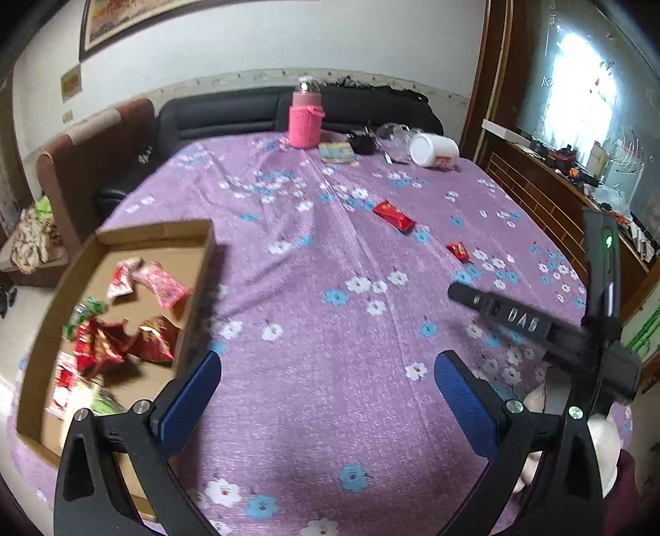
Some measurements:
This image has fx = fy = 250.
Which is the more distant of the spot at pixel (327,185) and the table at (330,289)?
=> The spot at pixel (327,185).
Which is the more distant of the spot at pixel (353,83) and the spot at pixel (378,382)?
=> The spot at pixel (353,83).
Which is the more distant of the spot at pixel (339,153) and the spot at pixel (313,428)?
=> The spot at pixel (339,153).
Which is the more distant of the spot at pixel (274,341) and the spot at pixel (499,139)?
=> The spot at pixel (499,139).
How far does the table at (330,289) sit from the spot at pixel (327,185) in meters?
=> 0.224 metres.
